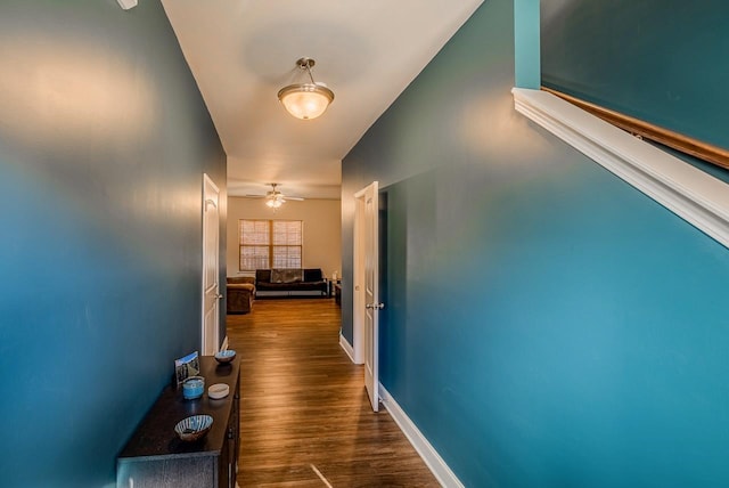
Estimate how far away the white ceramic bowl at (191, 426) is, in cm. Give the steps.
Endpoints: (177, 436), (213, 418)
True size: about 16.3 cm
Apparent size = sqrt((213 - 177)^2 + (436 - 418)^2) = 40 px
Focal length: about 370 px
Depth = focal length * true size / apparent size = 370 * 16.3 / 40 = 150.8 cm
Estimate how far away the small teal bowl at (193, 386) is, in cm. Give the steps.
Endpoints: (193, 376), (193, 399)
True size: about 11.6 cm
Apparent size = 399 - 376 = 23 px
Depth = focal length * true size / apparent size = 370 * 11.6 / 23 = 186.6 cm
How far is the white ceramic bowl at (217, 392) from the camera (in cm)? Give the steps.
Endpoints: (207, 391), (229, 391)
True size: about 11.1 cm
Apparent size = 229 - 207 = 22 px
Depth = focal length * true size / apparent size = 370 * 11.1 / 22 = 186.7 cm
